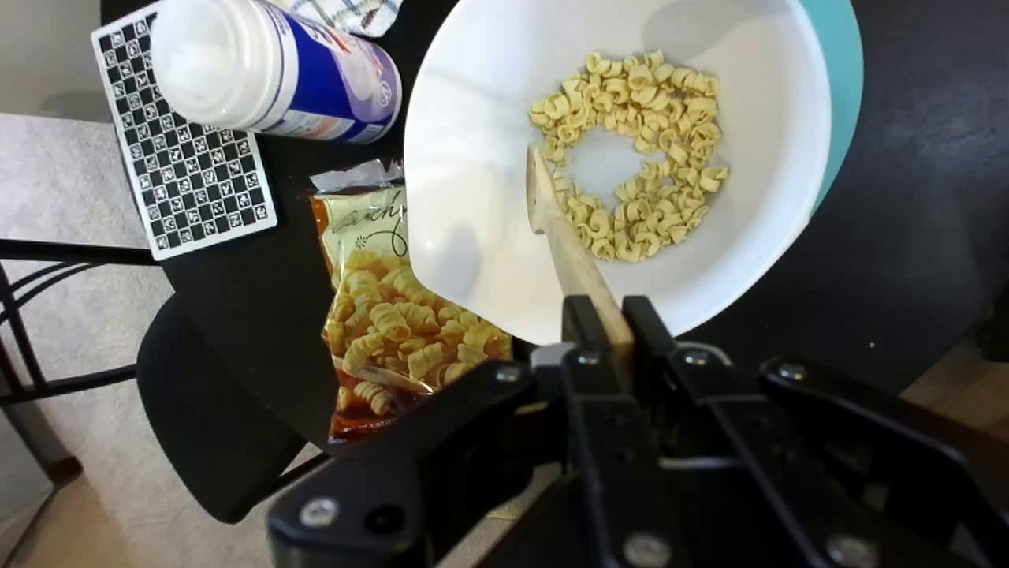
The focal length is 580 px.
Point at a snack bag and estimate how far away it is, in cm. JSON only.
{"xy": [407, 341], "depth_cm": 59.6}
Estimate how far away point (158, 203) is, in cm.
74.1
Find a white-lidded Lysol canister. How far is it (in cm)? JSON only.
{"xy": [261, 72], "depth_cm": 44.1}
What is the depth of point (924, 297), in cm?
46.8
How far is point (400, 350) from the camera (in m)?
0.602
